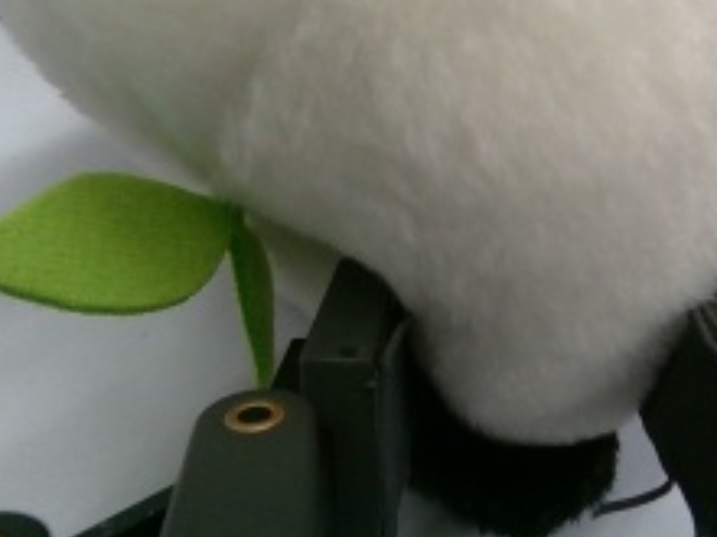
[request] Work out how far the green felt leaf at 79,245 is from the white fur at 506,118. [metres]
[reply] Roughly 0.049 meters
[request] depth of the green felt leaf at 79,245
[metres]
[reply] Roughly 0.084 meters
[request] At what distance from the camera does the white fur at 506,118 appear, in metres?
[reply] Roughly 0.071 meters
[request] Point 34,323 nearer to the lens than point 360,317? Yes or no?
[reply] No
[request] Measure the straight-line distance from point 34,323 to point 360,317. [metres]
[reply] Roughly 0.075 meters
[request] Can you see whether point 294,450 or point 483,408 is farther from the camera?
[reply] Point 483,408
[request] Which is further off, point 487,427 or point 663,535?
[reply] Point 663,535
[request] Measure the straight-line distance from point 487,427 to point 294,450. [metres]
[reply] Roughly 0.034 meters
